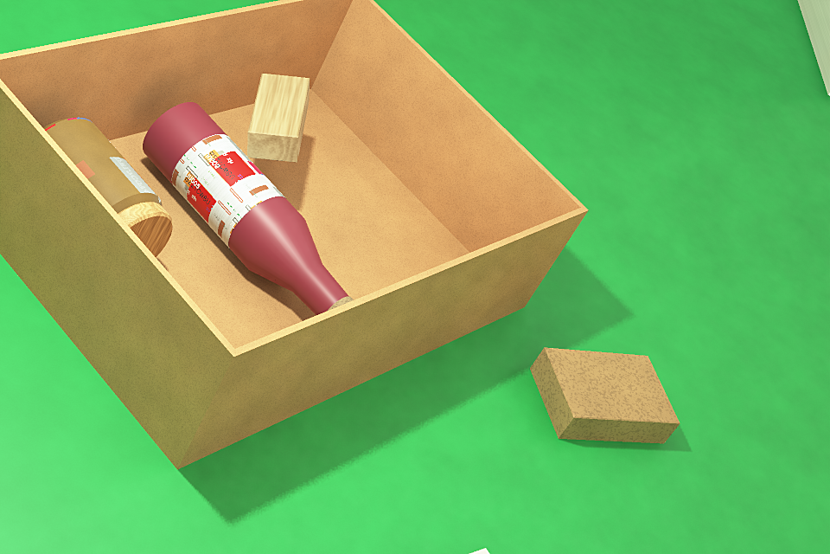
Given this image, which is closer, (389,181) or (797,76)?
(389,181)

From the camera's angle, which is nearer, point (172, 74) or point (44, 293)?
point (44, 293)

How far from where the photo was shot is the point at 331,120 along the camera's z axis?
1413 mm

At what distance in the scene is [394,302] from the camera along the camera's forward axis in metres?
1.112

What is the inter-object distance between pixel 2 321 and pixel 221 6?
49.9cm

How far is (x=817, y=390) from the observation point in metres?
1.435

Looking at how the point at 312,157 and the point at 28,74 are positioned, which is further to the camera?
the point at 312,157

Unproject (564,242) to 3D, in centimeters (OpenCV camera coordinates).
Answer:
(12.5, -2.9, 128.6)

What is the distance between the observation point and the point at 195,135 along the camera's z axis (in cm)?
122.3

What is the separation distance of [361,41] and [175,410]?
0.467m

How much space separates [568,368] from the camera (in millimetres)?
1262

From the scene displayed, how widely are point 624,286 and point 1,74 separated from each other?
1.994 feet

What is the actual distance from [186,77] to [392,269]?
9.27 inches

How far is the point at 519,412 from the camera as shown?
124.3cm

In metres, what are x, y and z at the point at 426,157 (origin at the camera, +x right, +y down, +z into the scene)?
(0.010, -0.106, 1.363)

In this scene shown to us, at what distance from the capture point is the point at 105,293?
1057mm

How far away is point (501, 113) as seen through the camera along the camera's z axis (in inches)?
60.92
